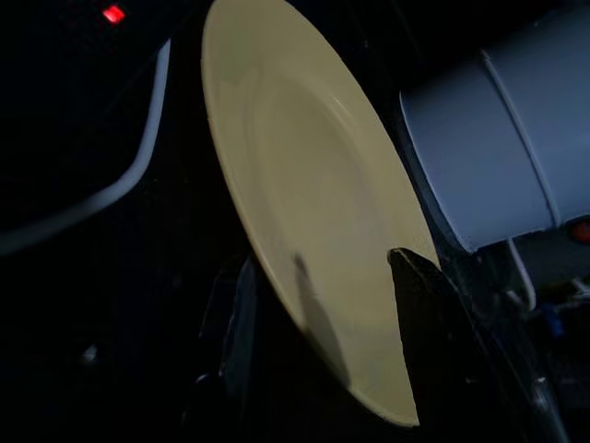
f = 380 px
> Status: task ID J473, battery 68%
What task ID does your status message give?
J473
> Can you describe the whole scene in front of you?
The view is very dark, with a pale yellow plate tilted steeply in the middle and dark gripper fingers near its lower part. To the right is a pale bluish-grey cylindrical object with a raised band around it. On the left there is a curved pale cable or tube, with a small red light near the top.
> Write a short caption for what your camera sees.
A pale yellow plate is tilted on its edge near the gripper's dark fingers in a dim scene.
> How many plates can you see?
One plate.
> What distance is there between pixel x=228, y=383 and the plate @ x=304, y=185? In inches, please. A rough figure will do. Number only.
5
